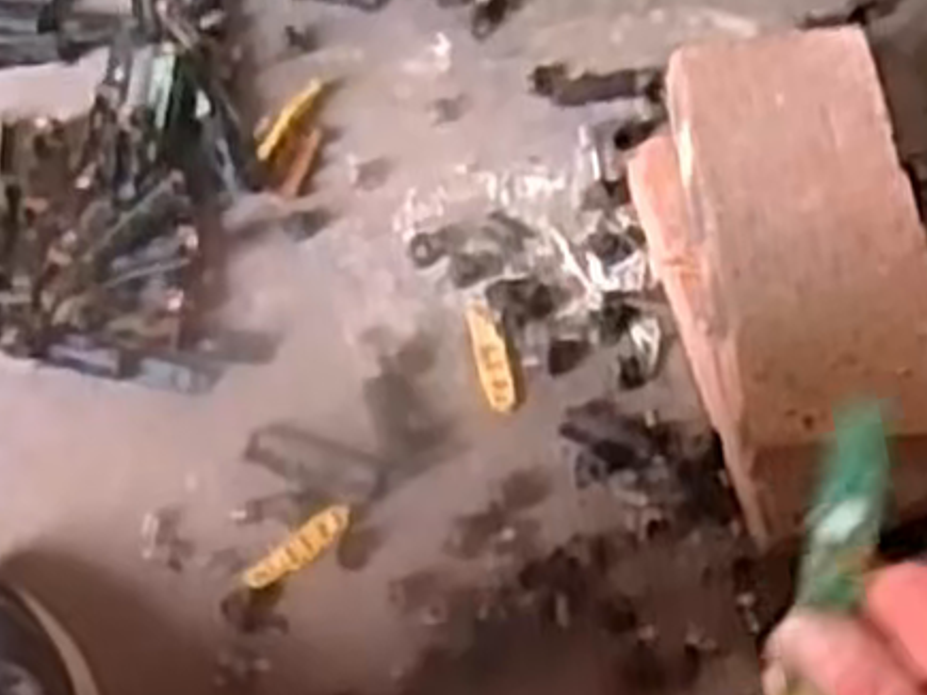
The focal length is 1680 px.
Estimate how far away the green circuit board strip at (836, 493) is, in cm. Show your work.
Edges: (875, 401), (822, 611)
Real span ≈ 4.8 cm
Apparent span = √((875 - 822)² + (611 - 401)²) = 217 px
Distance = focal length × real span / apparent span = 1680 × 4.8 / 217 = 37.2 cm
